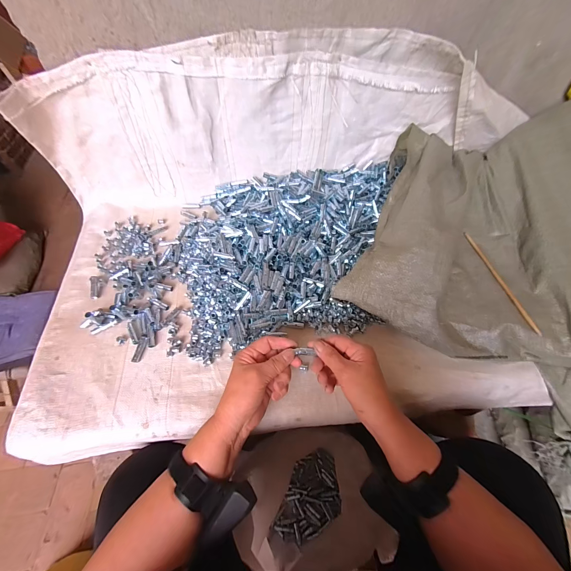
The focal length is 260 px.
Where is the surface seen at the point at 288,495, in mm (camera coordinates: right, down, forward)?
(7, 583, 719)

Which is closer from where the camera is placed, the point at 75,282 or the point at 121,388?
the point at 121,388

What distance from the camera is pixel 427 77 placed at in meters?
0.486

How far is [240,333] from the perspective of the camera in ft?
1.469

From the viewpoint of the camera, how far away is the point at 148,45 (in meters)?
0.424

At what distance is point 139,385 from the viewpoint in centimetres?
42.0

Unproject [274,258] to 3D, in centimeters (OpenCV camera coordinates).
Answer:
(-2.3, -5.6, 53.6)

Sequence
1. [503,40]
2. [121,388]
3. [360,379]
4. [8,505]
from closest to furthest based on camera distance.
[360,379]
[121,388]
[503,40]
[8,505]

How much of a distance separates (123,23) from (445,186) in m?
0.621

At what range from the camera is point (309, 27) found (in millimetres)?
426

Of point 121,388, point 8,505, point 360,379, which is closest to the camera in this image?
point 360,379

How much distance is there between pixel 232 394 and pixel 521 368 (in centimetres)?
47.2

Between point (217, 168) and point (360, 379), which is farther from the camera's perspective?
point (217, 168)

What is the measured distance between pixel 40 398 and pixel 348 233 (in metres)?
0.618

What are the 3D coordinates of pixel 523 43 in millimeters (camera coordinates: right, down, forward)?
(431, -438, 469)

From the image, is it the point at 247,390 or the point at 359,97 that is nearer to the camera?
the point at 247,390

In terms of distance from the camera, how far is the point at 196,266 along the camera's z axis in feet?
1.765

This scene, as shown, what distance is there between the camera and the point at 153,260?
557mm

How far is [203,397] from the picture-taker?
41.1 centimetres

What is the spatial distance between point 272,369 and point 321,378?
0.069 metres

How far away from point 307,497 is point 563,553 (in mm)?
547

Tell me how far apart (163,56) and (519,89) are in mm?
685

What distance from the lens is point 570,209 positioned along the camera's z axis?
0.448m
